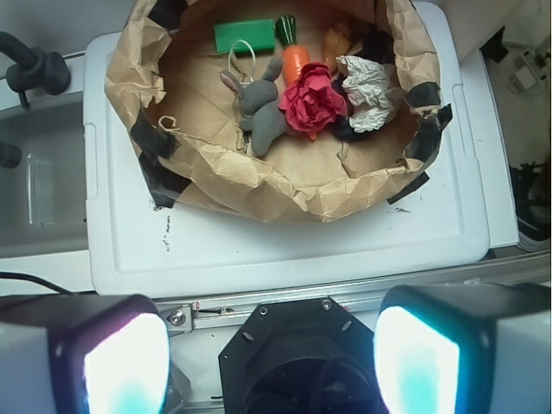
Depth of the spot at pixel (263, 157) from the viewer (metres)? No need to be exact. Number only.

0.29

Where in the image do you see the white lid, and how far from the camera (in metres)? Not visible? Then just say skip.

(258, 249), 0.29 meters

which is nearer, the spot at pixel (237, 121) or the spot at pixel (317, 212)

spot at pixel (317, 212)

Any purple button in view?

No.

Can the camera see the white paper wad right now?

Yes.

